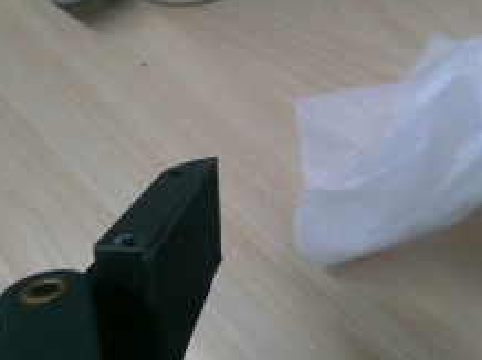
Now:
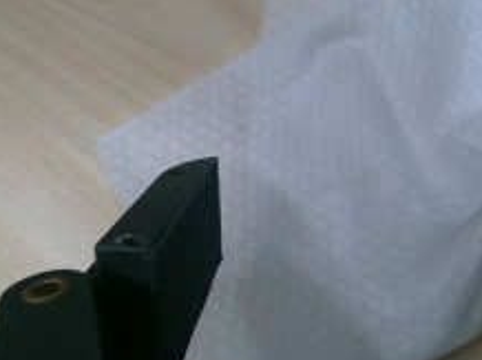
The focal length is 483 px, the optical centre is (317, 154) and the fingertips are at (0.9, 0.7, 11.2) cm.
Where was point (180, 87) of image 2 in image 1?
[359, 67]
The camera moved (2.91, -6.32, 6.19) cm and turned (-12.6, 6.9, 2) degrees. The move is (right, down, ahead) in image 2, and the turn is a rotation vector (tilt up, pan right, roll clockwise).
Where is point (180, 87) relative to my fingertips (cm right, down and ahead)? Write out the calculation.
Match in image 1: (359, 67)
Lens distortion: small
With the camera's turn undone = (359, 67) rotated by (12.6, -6.9, -2) degrees = (296, -49)
Disparity in y = -49 - 87 = -136 px
Pixels from centre = -49 - 154 = -203 px
Depth = (focal length * move down - pixels from centre * move ahead) / disparity = (483 * (-6.32) - (-203) * 6.19) / (-136) = (-3052.56 - (-1256.57)) / (-136) = -1795.99 / (-136) = 13.2 cm
Right of the camera = (x - centre x) * depth / focal length = (180 - 317) * 13.2 / 483 = -3.7 cm
Down from the camera = (y - centre y) * depth / focal length = (87 - 154) * 13.2 / 483 = -1.8 cm
From the fingertips = (right, down, depth) - fingertips = (-3.7, -1.8, 13.2) - (0.9, 0.7, 11.2) = (-4.6, -2.5, 2.0) cm
Between the fingers? no
